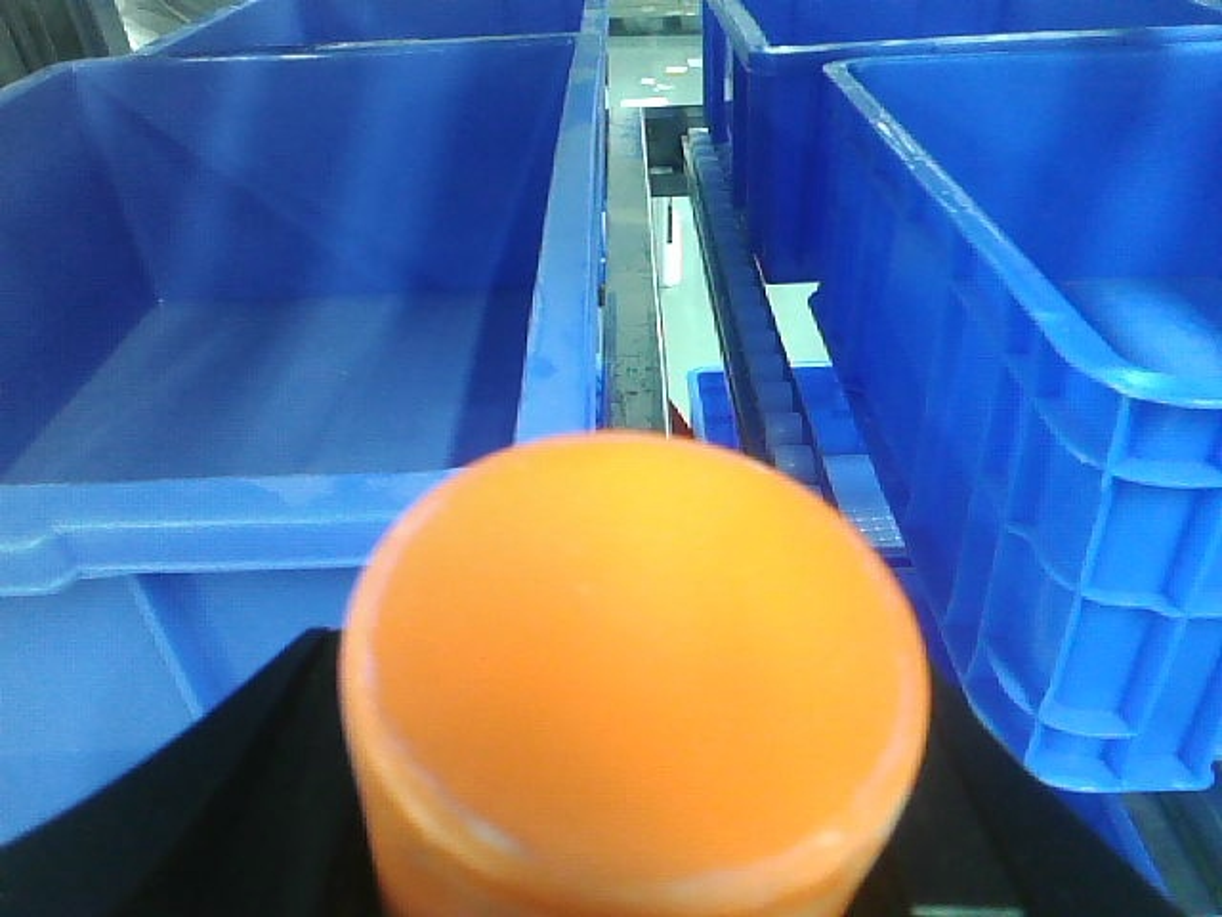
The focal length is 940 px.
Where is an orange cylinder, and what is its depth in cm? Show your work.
Location: (631, 650)
Endpoints: (338, 673), (927, 673)
Size in pixels = 927 - 338 = 589 px
Actual size: about 4.6 cm
Distance from the camera = focal length * actual size / size in pixels = 940 * 4.6 / 589 = 7.3 cm
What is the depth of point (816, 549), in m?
0.081
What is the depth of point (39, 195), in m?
0.535
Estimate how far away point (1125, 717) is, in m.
0.305
